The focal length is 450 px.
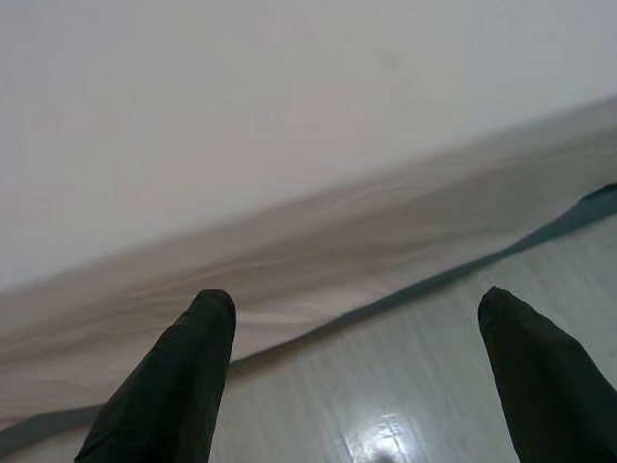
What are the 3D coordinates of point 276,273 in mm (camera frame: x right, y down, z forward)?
(-28, 37, 391)

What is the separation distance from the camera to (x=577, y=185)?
495 mm

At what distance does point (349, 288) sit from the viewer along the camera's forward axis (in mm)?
467

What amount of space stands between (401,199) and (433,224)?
0.225 feet

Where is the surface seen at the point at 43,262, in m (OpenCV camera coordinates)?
(-0.175, 0.020, 0.297)

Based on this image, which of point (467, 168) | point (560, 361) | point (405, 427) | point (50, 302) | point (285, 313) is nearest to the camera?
point (560, 361)

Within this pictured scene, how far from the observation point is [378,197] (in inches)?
14.60

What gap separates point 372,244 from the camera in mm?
417

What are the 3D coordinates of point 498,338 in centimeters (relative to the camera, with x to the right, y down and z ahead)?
(4.1, 2.3, 9.4)

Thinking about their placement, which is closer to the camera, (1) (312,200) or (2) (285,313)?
(1) (312,200)

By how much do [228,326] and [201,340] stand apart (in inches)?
0.86

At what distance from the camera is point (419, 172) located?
0.372 metres

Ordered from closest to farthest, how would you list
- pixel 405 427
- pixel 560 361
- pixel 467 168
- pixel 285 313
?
pixel 560 361 < pixel 467 168 < pixel 285 313 < pixel 405 427

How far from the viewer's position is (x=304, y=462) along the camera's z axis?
0.633 meters

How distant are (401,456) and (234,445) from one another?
0.241 m

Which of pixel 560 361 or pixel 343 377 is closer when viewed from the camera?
pixel 560 361

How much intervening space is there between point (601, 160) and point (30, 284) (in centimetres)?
53.5

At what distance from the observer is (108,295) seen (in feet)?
1.055

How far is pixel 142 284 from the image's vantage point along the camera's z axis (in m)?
0.327

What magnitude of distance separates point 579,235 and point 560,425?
36.01 inches

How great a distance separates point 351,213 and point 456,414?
0.448 metres

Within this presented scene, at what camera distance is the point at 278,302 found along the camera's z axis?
0.433m

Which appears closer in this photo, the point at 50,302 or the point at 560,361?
the point at 560,361
